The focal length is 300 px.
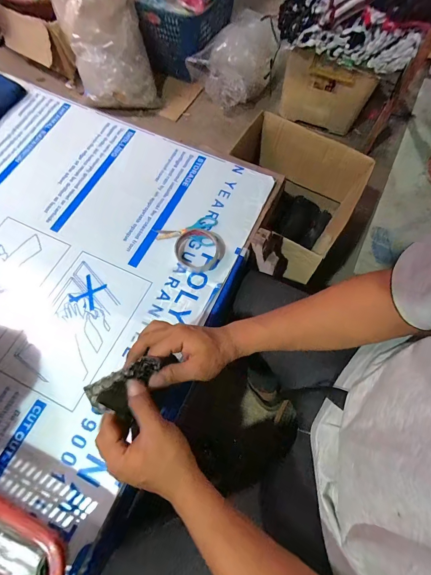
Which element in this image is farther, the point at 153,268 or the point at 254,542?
the point at 153,268

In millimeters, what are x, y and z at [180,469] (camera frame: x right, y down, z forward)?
(-34, 178, 303)

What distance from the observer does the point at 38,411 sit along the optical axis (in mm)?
494

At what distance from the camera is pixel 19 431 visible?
19.04 inches

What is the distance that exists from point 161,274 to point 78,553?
1.375 feet

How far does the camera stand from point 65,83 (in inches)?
52.92

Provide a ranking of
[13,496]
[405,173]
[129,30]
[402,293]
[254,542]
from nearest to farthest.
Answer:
1. [254,542]
2. [402,293]
3. [13,496]
4. [129,30]
5. [405,173]

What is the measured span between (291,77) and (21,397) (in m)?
1.299

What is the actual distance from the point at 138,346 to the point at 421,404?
0.985 ft

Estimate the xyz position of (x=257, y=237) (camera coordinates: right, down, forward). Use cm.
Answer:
(8.5, -10.1, 59.8)

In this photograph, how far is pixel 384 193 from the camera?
1.189m

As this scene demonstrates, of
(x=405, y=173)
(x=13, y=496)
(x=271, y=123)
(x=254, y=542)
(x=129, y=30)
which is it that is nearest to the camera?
(x=254, y=542)

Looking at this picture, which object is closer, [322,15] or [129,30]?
[322,15]

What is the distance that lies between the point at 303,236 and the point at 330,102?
24.60 inches

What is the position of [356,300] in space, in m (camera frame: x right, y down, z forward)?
(0.171, 0.014, 0.358)

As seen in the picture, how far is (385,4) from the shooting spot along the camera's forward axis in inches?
32.31

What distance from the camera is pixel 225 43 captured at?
1133mm

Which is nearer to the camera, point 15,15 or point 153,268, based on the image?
point 153,268

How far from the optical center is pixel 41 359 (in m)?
0.527

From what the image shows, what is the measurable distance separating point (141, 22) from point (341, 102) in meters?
0.873

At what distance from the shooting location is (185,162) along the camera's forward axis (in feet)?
2.191

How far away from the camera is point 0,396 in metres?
0.502

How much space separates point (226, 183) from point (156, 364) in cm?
43.4
